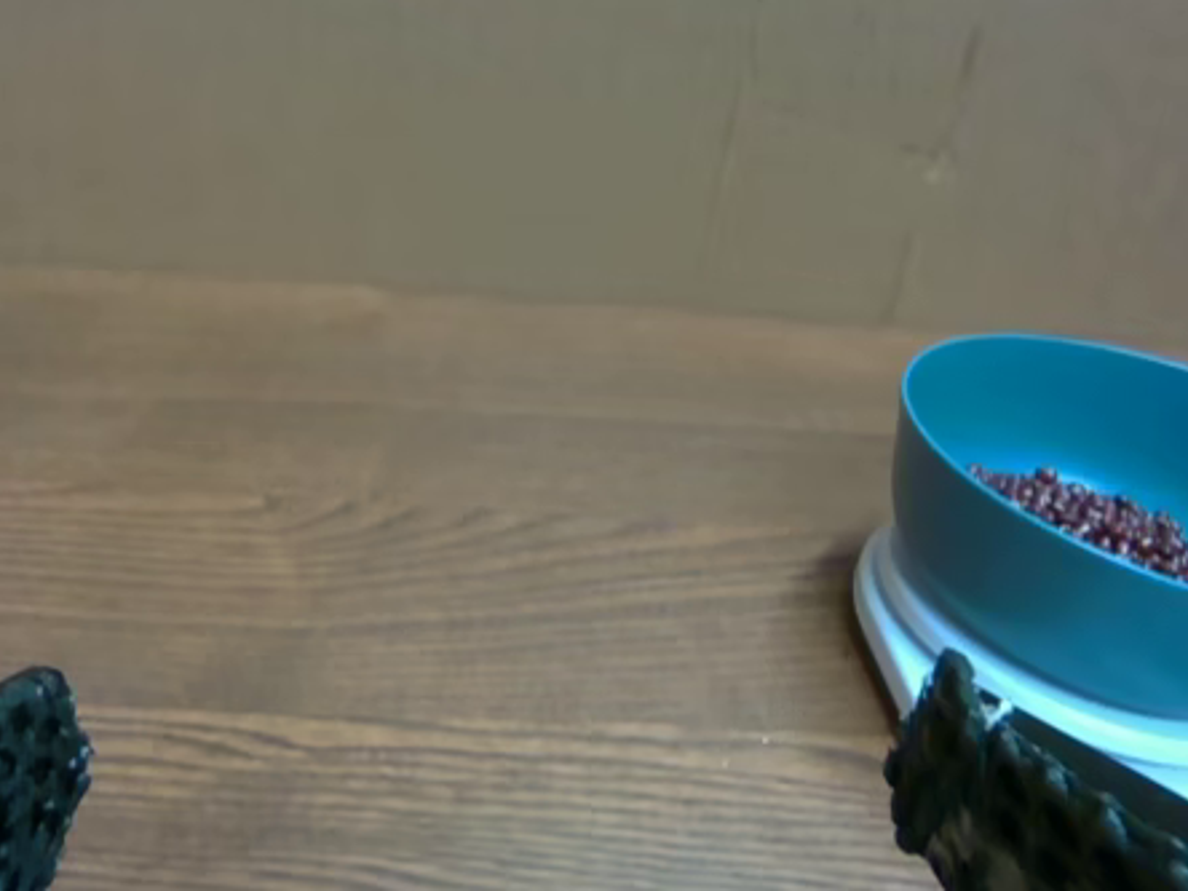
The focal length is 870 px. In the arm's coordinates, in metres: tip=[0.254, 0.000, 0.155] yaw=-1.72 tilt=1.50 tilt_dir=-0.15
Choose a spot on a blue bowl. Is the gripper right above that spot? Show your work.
Blue bowl: pixel (1020, 405)
Where the gripper would land: below the image
Offset right in the image ≈ 0.230 m
Offset up in the image ≈ 0.261 m
Image right, in the arm's axes = (cos(yaw), sin(yaw)) = (cos(-1.72), sin(-1.72)) = (-0.149, -0.989)
Image up, in the arm's axes = (-sin(yaw), cos(yaw)) = (0.989, -0.149)
Move = offset right · image right + offset up · image up = 0.230 · (-0.149, -0.989) + 0.261 · (0.989, -0.149) = (0.224, -0.266) m
Goal = tip + move = (0.254, 0.000) + (0.224, -0.266) = (0.478, -0.266) m
Length of the move = √(0.224² + (-0.266)²) = 0.348 m
Lined up (within 0.02 m)? 0.348 ≥ 0.02, so no
